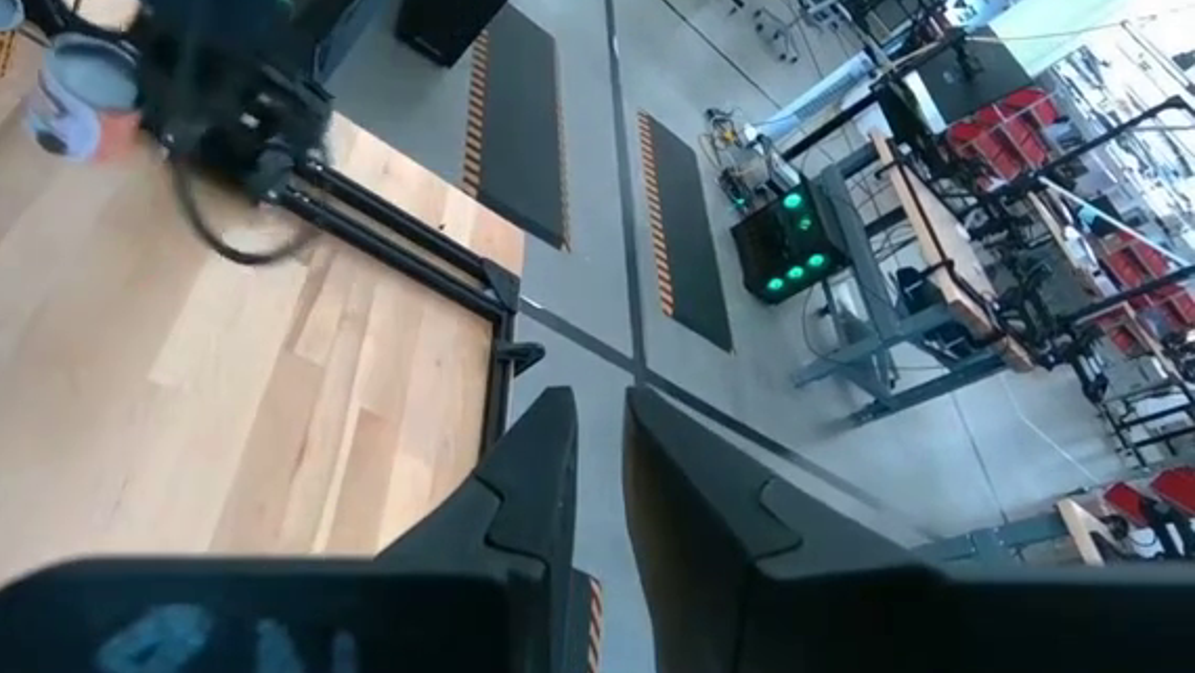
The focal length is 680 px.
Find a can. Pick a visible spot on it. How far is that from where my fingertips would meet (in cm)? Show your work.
Where the fingertips would meet: at (588, 420), depth ≈ 10.9 cm
Can: at (84, 116), depth ≈ 44.4 cm
Forward = object depth − fingertip depth = 44.4 − 10.9 = 33.5 cm
Right of the fingertips ≈ -30.0 cm
Down from the fingertips ≈ -14.3 cm
Distance = √(forward² + right² + down²) = √(33.5² + (-30.0)² + (-14.3)²) = 47.2 cm
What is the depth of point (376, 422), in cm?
68.7
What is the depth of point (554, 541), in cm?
6.6
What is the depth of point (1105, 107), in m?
3.625
